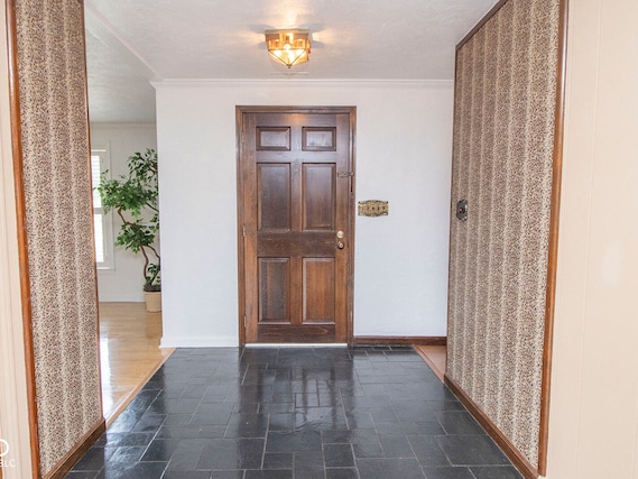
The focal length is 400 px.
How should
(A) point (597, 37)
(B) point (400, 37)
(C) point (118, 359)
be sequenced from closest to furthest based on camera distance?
(A) point (597, 37) → (B) point (400, 37) → (C) point (118, 359)

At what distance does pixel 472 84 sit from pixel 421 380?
2002 mm

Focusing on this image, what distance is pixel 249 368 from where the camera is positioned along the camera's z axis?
3.08m

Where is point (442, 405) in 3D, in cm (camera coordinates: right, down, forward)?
(77, 104, 252)

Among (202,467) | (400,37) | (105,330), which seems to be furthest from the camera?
(105,330)

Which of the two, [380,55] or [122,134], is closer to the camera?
[380,55]

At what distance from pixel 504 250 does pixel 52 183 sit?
2.13m

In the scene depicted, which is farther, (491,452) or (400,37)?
(400,37)

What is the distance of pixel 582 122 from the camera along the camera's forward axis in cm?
150

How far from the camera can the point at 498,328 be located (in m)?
2.08

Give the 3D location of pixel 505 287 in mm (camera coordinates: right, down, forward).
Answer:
(923, 240, 2013)

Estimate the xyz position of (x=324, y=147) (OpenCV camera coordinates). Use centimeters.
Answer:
(5, -80, 349)

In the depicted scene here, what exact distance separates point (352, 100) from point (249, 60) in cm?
97

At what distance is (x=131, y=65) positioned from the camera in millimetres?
2947

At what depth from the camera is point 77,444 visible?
190 cm

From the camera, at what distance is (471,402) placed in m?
2.42

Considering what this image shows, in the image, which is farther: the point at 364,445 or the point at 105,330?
the point at 105,330

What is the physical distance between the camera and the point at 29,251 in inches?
62.2

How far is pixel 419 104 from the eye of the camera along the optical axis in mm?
3500

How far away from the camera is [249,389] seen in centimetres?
271

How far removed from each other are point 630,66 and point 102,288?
574 centimetres

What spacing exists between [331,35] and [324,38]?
68 mm

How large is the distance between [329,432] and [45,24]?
237 centimetres
